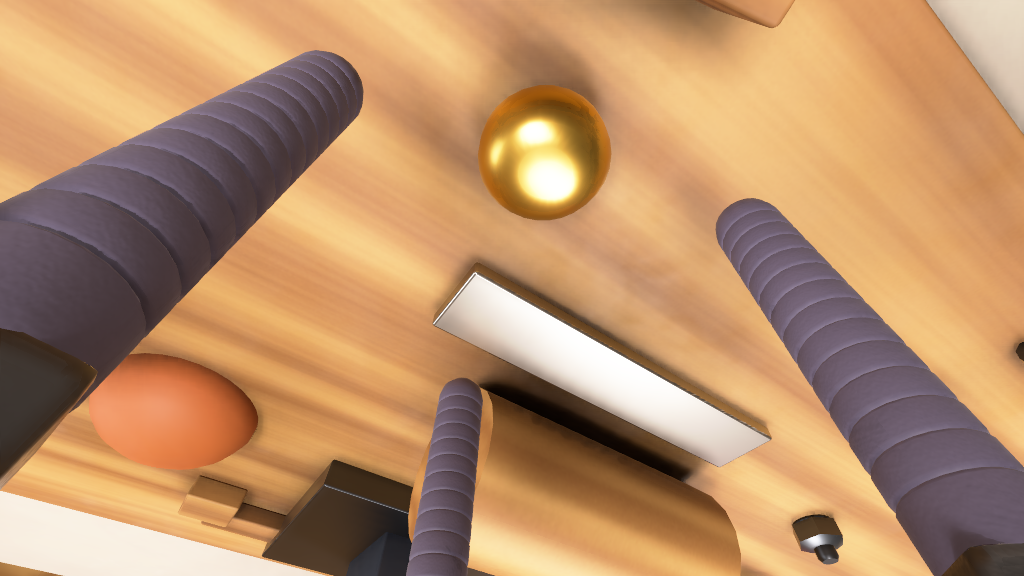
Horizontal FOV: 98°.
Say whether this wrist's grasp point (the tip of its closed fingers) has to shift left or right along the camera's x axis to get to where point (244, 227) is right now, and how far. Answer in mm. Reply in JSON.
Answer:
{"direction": "left", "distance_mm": 38}

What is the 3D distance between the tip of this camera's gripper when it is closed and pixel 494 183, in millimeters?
43

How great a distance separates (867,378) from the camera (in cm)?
7.4

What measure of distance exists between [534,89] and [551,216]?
0.047 meters

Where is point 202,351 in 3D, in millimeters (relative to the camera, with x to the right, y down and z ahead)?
(-192, 39, 276)

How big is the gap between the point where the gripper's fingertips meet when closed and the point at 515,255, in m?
0.087

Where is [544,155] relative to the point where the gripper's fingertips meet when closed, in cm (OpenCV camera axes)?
(1.1, -3.6, 2.0)

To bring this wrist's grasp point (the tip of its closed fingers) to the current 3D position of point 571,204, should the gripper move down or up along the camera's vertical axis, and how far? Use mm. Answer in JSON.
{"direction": "up", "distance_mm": 21}

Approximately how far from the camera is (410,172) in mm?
202

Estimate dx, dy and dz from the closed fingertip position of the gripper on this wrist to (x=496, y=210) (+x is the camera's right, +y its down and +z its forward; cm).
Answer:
(-0.8, -2.5, 7.2)

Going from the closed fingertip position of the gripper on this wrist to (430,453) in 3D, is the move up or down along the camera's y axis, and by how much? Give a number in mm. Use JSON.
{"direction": "down", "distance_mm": 67}

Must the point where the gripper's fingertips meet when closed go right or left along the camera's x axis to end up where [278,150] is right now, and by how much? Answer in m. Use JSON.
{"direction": "left", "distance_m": 0.037}

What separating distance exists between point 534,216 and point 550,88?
0.047 metres

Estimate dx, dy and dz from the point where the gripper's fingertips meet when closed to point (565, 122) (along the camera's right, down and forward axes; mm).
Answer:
(18, -46, 15)

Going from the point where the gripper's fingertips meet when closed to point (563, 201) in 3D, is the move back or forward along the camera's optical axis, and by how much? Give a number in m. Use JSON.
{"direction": "forward", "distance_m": 0.032}

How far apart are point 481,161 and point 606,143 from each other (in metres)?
0.048

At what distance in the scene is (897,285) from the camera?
0.768 ft

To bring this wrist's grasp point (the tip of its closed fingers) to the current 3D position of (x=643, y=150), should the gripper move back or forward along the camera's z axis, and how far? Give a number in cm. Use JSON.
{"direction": "forward", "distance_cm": 5.3}

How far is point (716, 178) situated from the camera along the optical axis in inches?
7.88

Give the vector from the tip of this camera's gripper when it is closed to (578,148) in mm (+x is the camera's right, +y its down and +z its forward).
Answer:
(23, -38, 19)
